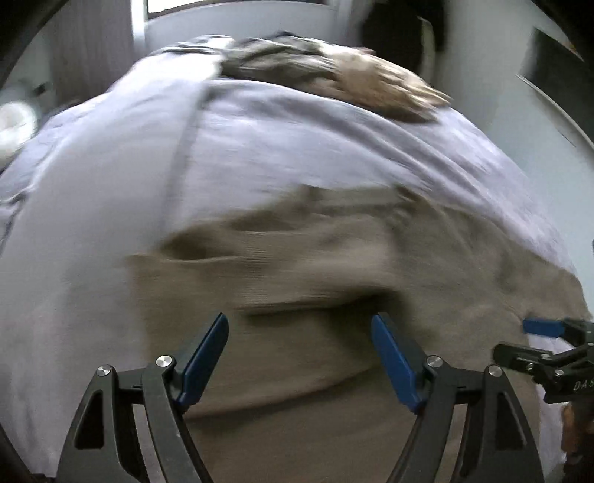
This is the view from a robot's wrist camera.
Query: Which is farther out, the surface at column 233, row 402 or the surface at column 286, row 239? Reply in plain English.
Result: Of the pair the surface at column 233, row 402 and the surface at column 286, row 239, the one farther out is the surface at column 286, row 239.
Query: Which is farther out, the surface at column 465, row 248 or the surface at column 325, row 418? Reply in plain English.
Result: Of the pair the surface at column 465, row 248 and the surface at column 325, row 418, the one farther out is the surface at column 465, row 248.
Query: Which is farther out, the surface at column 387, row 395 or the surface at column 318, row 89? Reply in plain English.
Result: Of the pair the surface at column 387, row 395 and the surface at column 318, row 89, the one farther out is the surface at column 318, row 89.
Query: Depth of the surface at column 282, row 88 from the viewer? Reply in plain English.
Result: The depth of the surface at column 282, row 88 is 37.5 centimetres.
